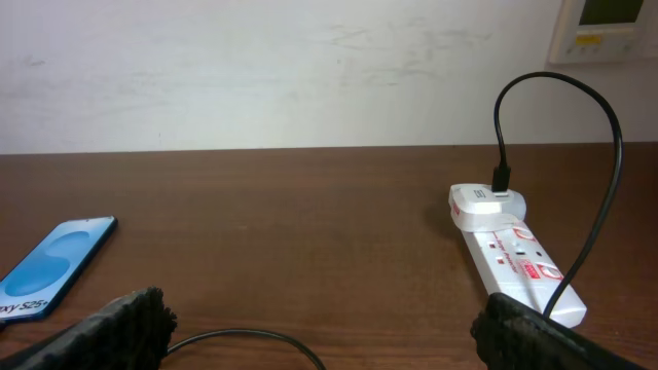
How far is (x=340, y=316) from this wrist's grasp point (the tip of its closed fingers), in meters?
0.23

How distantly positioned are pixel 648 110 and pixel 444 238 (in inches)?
19.63

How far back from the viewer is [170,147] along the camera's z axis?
0.66 m

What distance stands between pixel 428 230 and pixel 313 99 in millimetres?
321

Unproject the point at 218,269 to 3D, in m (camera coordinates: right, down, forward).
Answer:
(-0.117, 0.093, 0.362)

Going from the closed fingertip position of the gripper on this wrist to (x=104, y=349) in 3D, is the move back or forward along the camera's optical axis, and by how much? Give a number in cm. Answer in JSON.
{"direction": "back", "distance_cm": 2.5}

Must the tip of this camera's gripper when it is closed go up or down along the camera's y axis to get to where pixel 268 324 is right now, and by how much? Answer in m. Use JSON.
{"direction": "down", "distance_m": 0.091}

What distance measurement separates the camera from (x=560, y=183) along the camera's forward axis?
488 millimetres

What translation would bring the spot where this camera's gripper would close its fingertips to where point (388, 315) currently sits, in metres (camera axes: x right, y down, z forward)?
(0.056, 0.084, 0.206)

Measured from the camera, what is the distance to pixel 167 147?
2.155ft

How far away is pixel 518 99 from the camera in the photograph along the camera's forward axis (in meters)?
0.58

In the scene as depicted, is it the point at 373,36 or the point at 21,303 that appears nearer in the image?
the point at 21,303

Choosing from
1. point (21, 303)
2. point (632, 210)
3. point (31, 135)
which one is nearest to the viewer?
point (21, 303)

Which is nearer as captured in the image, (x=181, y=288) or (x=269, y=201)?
(x=181, y=288)

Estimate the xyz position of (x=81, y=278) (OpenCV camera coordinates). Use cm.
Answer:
(-26.5, 10.2, 35.9)

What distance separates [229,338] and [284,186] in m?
0.27

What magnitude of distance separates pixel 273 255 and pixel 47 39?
0.56 meters

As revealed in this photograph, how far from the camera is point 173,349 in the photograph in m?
0.28

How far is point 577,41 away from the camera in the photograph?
1.716 feet

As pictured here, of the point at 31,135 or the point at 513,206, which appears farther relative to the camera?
the point at 31,135

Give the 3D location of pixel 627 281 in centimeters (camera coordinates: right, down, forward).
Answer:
(29.2, 9.4, 32.0)

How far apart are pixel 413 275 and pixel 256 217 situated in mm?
218

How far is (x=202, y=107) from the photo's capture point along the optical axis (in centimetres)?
61.4

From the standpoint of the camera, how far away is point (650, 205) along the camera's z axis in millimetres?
432

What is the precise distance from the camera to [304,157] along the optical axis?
1.981ft

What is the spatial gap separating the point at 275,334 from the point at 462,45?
0.52 m

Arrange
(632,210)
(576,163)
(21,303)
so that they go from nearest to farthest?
(21,303) → (632,210) → (576,163)
